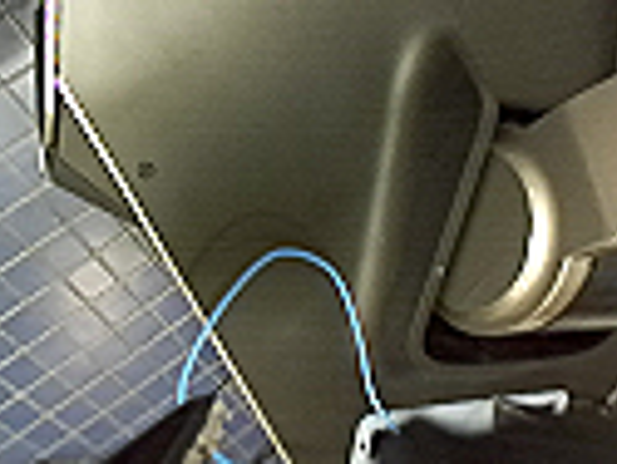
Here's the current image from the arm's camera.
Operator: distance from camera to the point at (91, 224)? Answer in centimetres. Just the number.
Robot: 53.2
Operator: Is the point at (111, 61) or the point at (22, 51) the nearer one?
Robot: point at (111, 61)
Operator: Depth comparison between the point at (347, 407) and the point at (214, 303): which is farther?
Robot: point at (347, 407)
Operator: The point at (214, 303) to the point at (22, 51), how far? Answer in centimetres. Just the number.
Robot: 38.3
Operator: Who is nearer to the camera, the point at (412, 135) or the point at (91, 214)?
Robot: point at (412, 135)
